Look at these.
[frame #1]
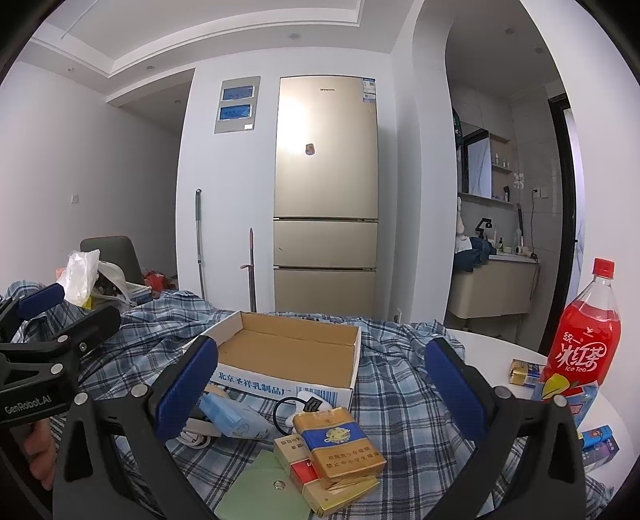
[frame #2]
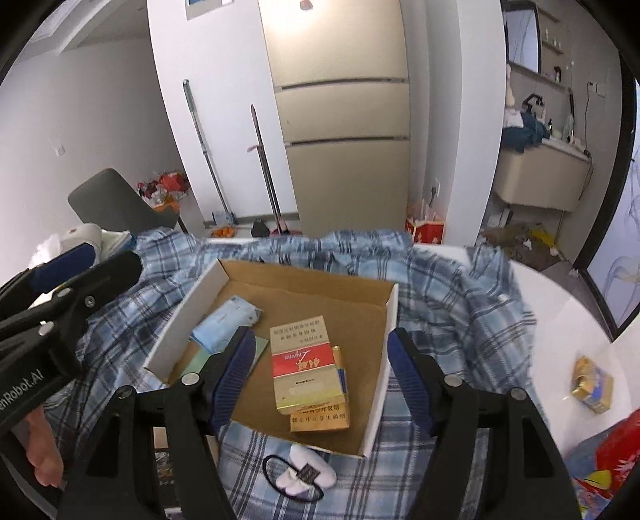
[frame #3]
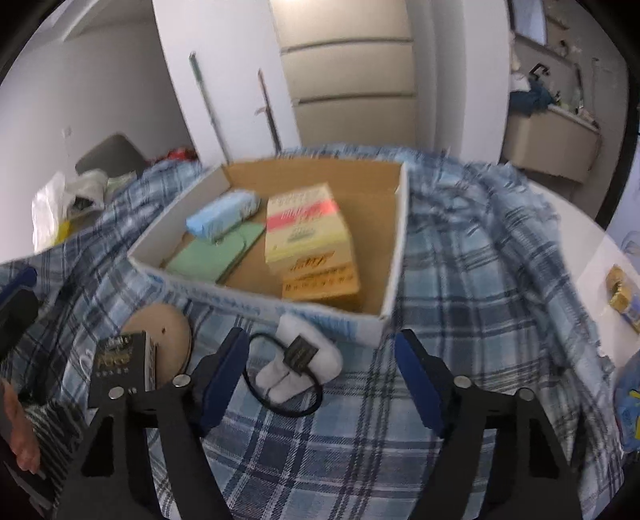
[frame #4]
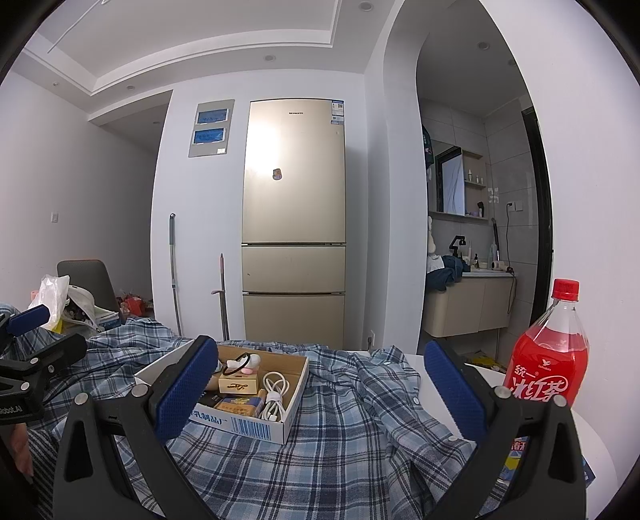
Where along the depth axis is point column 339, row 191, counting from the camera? 1.19 metres
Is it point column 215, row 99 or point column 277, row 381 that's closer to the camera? point column 277, row 381
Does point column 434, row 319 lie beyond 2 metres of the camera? no
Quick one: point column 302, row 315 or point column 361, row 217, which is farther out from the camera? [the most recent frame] point column 361, row 217
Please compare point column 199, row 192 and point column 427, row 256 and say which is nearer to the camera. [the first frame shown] point column 427, row 256
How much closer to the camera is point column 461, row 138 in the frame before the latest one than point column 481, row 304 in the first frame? 0.40 metres
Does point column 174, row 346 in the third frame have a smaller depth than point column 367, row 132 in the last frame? yes
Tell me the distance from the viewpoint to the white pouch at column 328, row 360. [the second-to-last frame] 0.12 metres
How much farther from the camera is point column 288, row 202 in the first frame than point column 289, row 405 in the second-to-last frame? 1.05 metres
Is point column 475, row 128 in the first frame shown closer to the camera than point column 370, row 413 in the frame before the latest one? no
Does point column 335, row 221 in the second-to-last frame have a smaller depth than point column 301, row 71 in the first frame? yes
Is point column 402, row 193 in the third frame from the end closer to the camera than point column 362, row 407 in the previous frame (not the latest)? no
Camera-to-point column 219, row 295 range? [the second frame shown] 0.33 metres
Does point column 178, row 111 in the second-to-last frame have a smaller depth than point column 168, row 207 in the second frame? no
